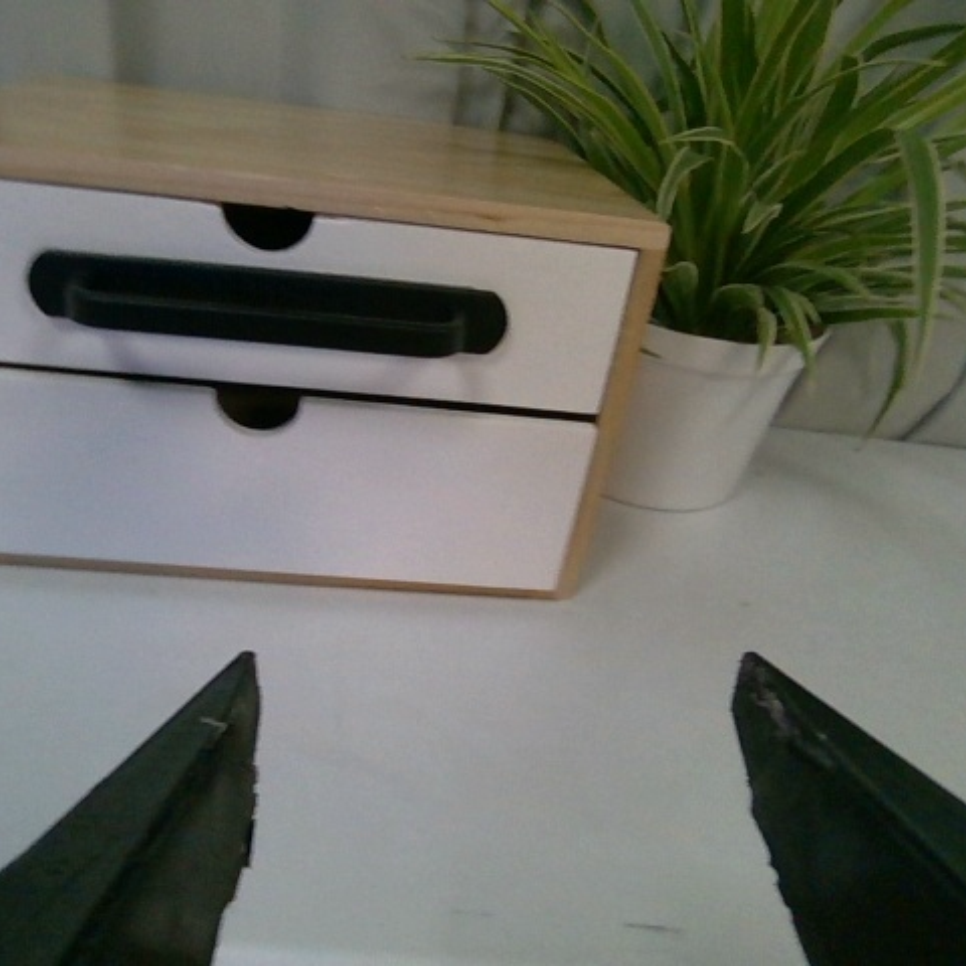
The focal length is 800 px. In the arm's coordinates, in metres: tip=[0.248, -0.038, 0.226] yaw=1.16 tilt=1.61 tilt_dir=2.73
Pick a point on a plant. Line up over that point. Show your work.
Plant: at (749, 192)
Going straight down, the gripper lands: below the image
Error right in the image ≈ 0.168 m
Error up in the image ≈ 0.378 m
Image right, in the arm's axes = (cos(yaw), sin(yaw)) = (cos(1.16), sin(1.16)) = (0.399, 0.917)
Image up, in the arm's axes = (-sin(yaw), cos(yaw)) = (-0.917, 0.399)
Move = error right · image right + error up · image up = 0.168 · (0.399, 0.917) + 0.378 · (-0.917, 0.399) = (-0.280, 0.305) m
New position = tip + move = (0.248, -0.038) + (-0.280, 0.305) = (-0.032, 0.267) m
Distance to move = √((-0.280)² + 0.305²) = 0.414 m
Lined up already (within 0.02 m)? 0.414 ≥ 0.02, so no
